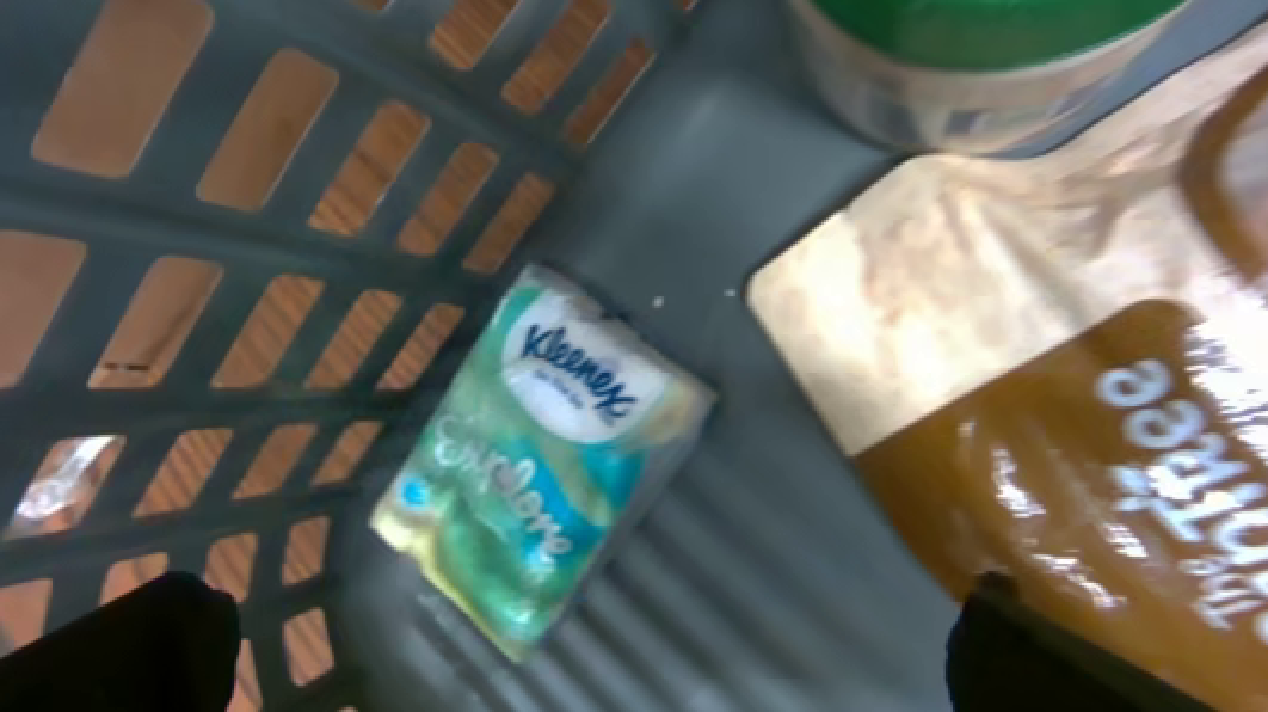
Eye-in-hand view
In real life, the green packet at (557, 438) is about 7.4 centimetres long.
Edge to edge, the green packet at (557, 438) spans 4.7 centimetres.
